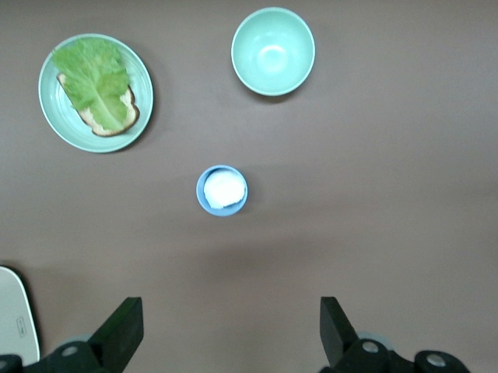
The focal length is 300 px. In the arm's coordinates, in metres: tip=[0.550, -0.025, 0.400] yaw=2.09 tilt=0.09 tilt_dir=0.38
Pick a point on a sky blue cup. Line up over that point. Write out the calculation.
Sky blue cup: at (232, 209)
Where the gripper would land: (248, 184)
Offset right in the picture: about -0.028 m
Offset up in the picture: about -0.035 m
Picture right, in the arm's axes = (cos(yaw), sin(yaw)) = (cos(2.09), sin(2.09)) = (-0.496, 0.868)
Picture up, in the arm's axes = (-sin(yaw), cos(yaw)) = (-0.868, -0.496)
Move = offset right * picture right + offset up * picture up = -0.028 * (-0.496, 0.868) + (-0.035) * (-0.868, -0.496) = (0.044, -0.007) m
Target = tip + move = (0.550, -0.025) + (0.044, -0.007) = (0.594, -0.032) m
Distance to move = sqrt(0.044^2 + (-0.007)^2) = 0.045 m
Already lined up (within 0.02 m)? 0.045 >= 0.02, so no
